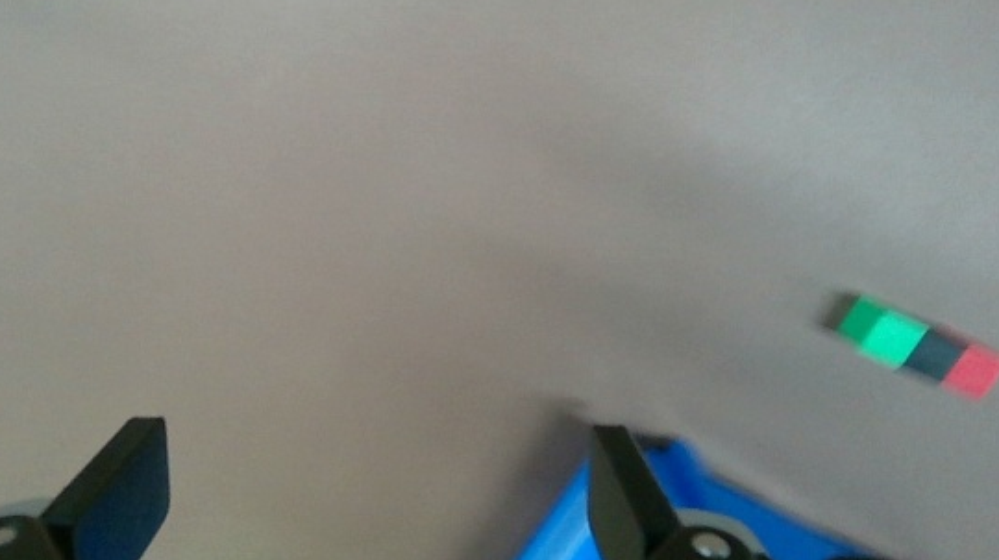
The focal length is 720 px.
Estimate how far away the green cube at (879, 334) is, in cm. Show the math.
Physical size ~ 3.7 cm
Edge pixels: (869, 355), (892, 308)
Apparent size = sqrt((892 - 869)**2 + (355 - 308)**2) = 52 px
Depth = focal length * physical size / apparent size = 720 * 3.7 / 52 = 51.2 cm
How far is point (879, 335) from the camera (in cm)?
50.9
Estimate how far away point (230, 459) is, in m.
0.606
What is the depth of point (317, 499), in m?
0.612
